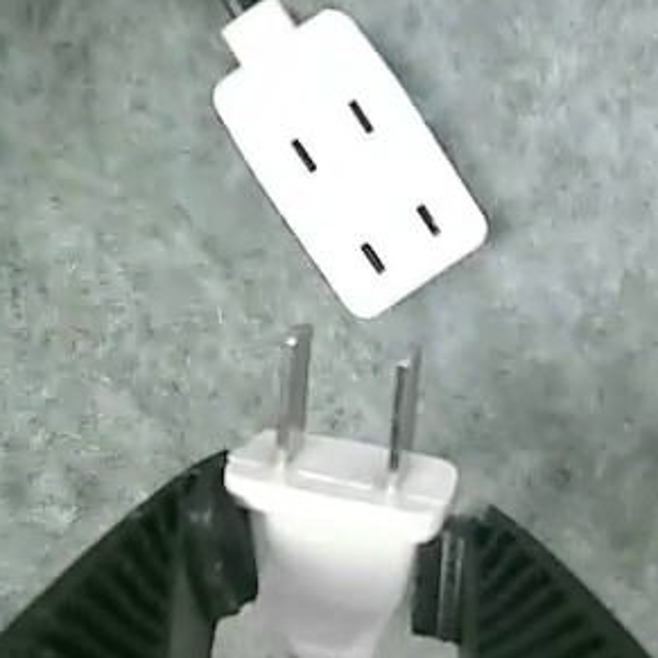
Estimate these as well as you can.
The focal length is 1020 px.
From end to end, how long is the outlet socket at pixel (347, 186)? 2.2 in.
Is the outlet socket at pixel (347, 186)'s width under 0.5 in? No.
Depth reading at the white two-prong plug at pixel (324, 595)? 4.9 in.
